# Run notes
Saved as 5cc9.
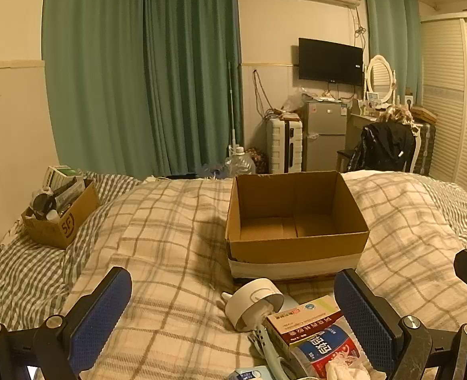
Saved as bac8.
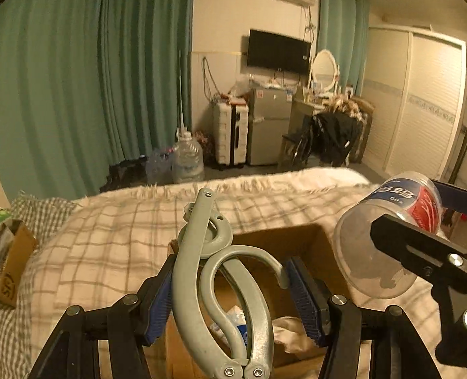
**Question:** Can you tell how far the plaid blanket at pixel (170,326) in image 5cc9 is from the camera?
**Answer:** 0.250 m.

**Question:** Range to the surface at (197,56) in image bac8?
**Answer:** 1.775 m.

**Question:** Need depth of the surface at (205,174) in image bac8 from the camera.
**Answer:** 1.961 m.

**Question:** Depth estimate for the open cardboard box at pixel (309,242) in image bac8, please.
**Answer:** 0.301 m.

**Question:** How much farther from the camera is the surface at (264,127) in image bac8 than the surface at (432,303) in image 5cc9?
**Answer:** 1.725 m.

